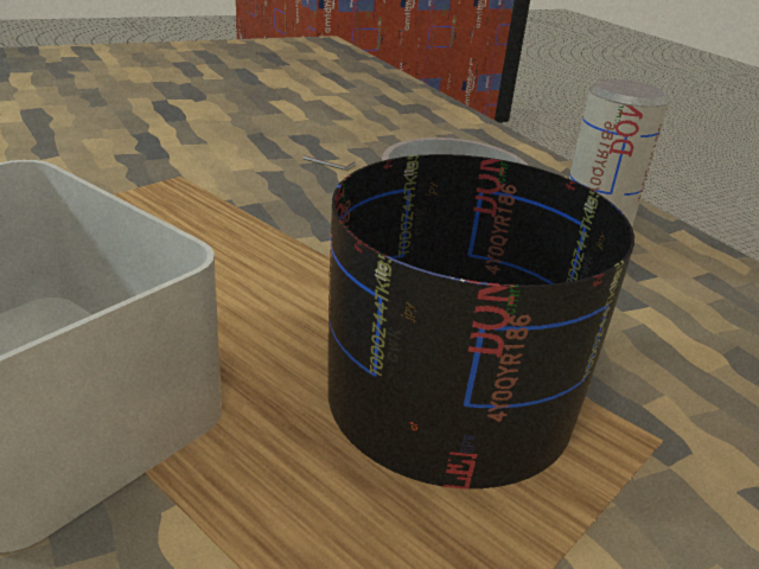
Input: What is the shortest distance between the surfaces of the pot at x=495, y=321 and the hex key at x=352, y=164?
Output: 0.259 m.
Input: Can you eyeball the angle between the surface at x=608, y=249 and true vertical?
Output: 1°.
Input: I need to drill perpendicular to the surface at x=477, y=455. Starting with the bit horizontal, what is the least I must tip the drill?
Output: 2°.
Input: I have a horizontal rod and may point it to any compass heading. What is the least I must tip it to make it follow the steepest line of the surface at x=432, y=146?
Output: 87°.
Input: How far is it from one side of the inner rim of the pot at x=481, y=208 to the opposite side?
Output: 0.139 m.
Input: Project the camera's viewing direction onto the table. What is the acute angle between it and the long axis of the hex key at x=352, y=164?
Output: 67°.
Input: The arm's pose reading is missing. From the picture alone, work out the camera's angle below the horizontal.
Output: 31°.
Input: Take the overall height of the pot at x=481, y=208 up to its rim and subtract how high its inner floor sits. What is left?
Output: 0.110 m.
